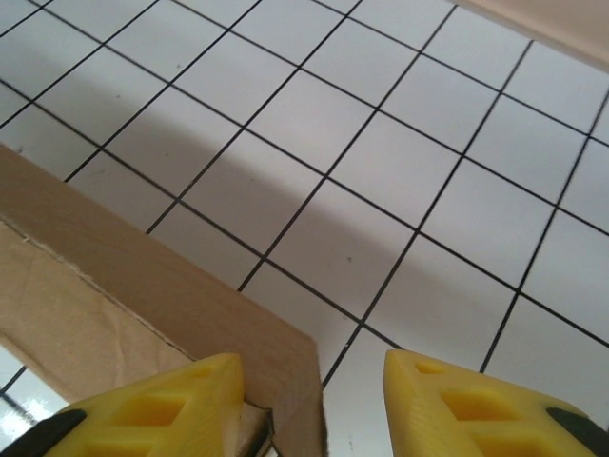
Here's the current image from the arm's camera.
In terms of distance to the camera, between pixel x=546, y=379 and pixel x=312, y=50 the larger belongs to pixel x=312, y=50.
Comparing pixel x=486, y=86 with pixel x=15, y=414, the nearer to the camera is pixel x=15, y=414.
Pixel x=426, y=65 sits 0.42 m from the camera.
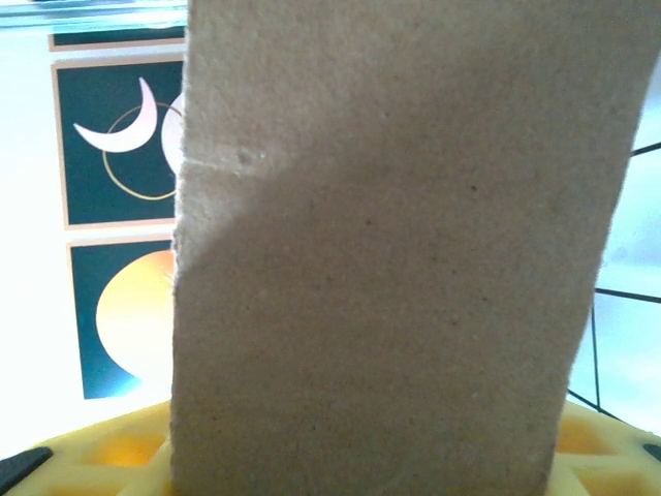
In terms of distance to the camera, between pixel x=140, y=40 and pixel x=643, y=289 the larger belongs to pixel x=140, y=40.
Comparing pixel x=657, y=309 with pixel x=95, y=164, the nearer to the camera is pixel x=657, y=309.
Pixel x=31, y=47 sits 0.76 m from the camera.
